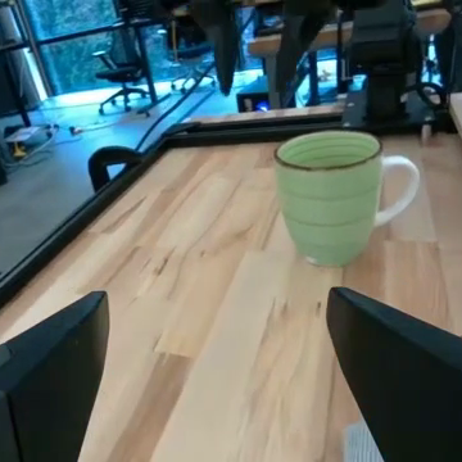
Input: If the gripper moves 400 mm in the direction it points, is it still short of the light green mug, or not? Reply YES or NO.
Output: NO
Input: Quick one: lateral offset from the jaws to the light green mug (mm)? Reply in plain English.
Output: Roughly 107 mm to the right for the light green mug.
